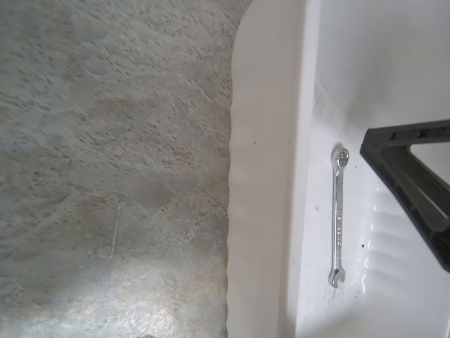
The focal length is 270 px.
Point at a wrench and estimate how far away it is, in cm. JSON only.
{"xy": [338, 217], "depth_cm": 18.2}
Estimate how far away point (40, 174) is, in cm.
9.9
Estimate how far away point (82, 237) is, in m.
0.110
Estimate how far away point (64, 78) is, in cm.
9.8
